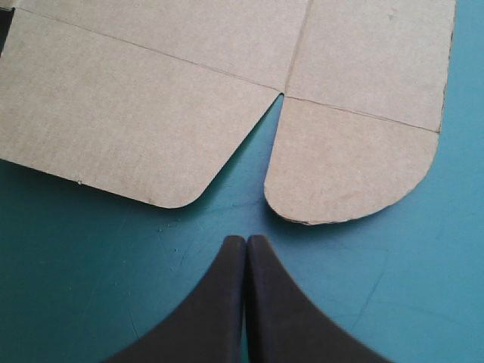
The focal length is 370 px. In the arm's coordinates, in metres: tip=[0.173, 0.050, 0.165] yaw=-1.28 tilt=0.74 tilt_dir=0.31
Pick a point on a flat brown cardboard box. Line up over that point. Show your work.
Flat brown cardboard box: pixel (151, 68)
Going straight down, the gripper lands at: (244, 282)
Offset right in the picture ≈ -0.063 m
Offset up in the picture ≈ 0.132 m
Picture right, in the arm's axes = (cos(yaw), sin(yaw)) = (cos(-1.28), sin(-1.28)) = (0.287, -0.958)
Picture up, in the arm's axes = (-sin(yaw), cos(yaw)) = (0.958, 0.287)
Move = offset right × picture right + offset up × picture up = -0.063 × (0.287, -0.958) + 0.132 × (0.958, 0.287) = (0.108, 0.098) m
Goal = tip + move = (0.173, 0.050) + (0.108, 0.098) = (0.281, 0.148) m
Length of the move = √(0.108² + 0.098²) = 0.146 m
Lined up already (within 0.02 m)? 0.146 ≥ 0.02, so no
